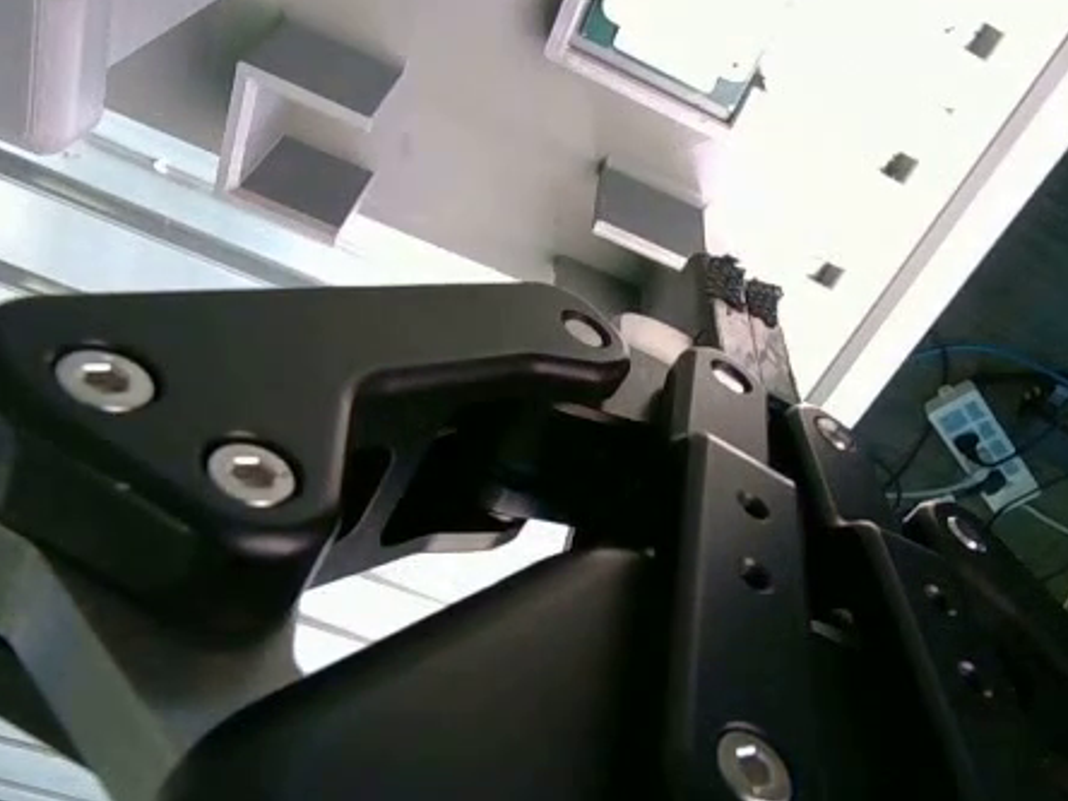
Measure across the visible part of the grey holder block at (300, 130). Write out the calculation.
Actual size ≈ 4.8 cm
Edges: (270, 210), (335, 42)
Size in pixels = √((335 - 270)² + (210 - 42)²) = 180 px
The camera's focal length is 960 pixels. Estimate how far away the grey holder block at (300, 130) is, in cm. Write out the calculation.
Distance = focal length · actual size / size in pixels = 960 · 4.8 / 180 = 25.6 cm
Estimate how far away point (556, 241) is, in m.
0.297
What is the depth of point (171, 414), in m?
0.075
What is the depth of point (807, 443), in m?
0.132
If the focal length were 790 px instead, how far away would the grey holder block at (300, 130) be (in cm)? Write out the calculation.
Distance = focal length · actual size / size in pixels = 790 · 4.8 / 180 = 21.1 cm
